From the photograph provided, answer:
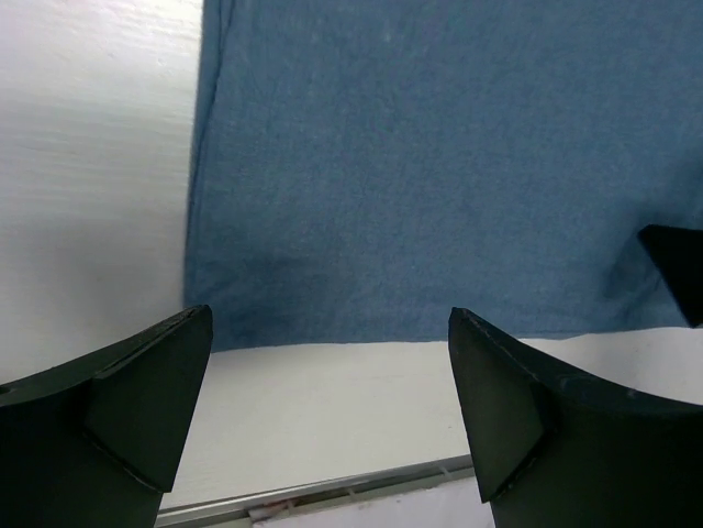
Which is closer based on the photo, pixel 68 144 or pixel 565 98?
pixel 68 144

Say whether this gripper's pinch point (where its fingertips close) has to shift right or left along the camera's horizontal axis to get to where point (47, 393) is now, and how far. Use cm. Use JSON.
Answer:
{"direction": "left", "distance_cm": 4.6}

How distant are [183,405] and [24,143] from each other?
0.129m

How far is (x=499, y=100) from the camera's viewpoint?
0.780ft

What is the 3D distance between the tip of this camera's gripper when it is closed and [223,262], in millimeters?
93

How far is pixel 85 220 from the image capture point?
19.1 centimetres

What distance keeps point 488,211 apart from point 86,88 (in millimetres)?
222

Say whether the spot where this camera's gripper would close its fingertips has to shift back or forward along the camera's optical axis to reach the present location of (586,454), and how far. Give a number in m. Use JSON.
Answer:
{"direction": "back", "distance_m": 0.086}

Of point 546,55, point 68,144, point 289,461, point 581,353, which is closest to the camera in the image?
point 68,144

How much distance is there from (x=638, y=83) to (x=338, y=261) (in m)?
0.221

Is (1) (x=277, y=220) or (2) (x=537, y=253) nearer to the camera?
(1) (x=277, y=220)

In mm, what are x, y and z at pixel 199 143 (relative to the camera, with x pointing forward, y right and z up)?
(194, -65, 56)

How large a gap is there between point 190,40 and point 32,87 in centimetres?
6.3

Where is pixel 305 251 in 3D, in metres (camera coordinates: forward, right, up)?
(0.237, -0.020, 0.009)

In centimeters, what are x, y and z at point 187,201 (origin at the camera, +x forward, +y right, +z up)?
(20.4, -7.4, 3.1)

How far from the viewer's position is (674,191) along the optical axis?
328 mm

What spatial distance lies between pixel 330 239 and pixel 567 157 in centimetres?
16.3

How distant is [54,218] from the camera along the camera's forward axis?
0.186 m

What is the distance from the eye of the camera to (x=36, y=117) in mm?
169

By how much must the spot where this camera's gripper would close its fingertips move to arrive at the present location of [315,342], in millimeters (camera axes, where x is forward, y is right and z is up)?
(117, -12, -29)

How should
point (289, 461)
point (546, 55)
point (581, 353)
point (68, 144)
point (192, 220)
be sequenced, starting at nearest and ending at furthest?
point (68, 144)
point (192, 220)
point (546, 55)
point (289, 461)
point (581, 353)

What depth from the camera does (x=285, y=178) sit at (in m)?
0.215

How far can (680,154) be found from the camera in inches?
12.21

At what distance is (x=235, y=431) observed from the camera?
0.272 meters

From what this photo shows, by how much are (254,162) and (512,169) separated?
0.157 m

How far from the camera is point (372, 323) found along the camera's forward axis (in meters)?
0.277

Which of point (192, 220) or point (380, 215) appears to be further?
point (380, 215)
